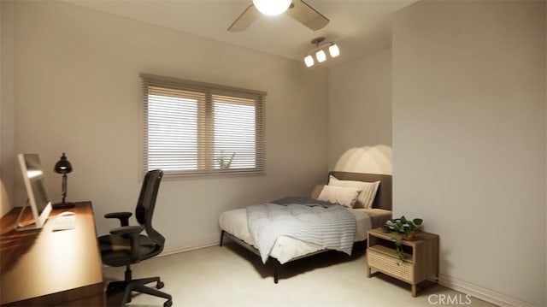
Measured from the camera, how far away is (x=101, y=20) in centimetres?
303

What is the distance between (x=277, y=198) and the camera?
4.37 metres

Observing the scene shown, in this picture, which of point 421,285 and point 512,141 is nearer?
point 512,141

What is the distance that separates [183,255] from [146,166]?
3.84 ft

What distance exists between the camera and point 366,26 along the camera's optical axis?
333 centimetres

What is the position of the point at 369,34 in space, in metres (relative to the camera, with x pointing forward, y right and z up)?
(3.54, 1.23, 1.52)

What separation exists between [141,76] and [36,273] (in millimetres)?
2650

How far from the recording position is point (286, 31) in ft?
11.3

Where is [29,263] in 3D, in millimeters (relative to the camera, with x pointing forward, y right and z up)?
(1141, -1004, -454)

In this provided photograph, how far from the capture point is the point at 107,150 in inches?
121

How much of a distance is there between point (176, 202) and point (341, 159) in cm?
273

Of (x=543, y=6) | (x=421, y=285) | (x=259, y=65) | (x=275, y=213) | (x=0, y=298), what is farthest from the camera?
(x=259, y=65)

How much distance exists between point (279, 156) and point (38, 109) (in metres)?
2.96

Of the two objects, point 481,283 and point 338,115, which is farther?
point 338,115

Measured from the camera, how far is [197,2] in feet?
9.18

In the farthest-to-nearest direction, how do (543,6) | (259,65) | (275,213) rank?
1. (259,65)
2. (275,213)
3. (543,6)

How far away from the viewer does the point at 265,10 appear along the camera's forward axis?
185 cm

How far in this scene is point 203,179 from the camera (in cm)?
369

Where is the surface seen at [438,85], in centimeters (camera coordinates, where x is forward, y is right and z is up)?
(261, 155, 64)

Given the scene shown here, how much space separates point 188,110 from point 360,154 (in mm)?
2681

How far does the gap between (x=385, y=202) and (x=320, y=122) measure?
5.81 ft

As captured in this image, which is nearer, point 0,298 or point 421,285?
point 0,298

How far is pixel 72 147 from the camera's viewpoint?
2895 millimetres
